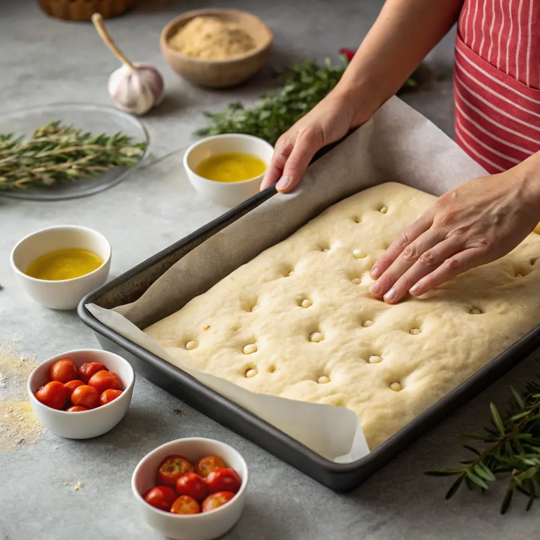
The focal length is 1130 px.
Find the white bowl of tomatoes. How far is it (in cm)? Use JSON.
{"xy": [82, 392], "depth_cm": 90.9}
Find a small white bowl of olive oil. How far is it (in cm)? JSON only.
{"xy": [61, 264], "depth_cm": 107.5}
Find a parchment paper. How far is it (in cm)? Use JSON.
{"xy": [280, 219], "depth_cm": 106.8}
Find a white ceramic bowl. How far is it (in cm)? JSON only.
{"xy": [84, 418], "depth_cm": 90.1}
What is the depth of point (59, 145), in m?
1.246
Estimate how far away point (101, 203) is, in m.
1.210
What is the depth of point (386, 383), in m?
0.901
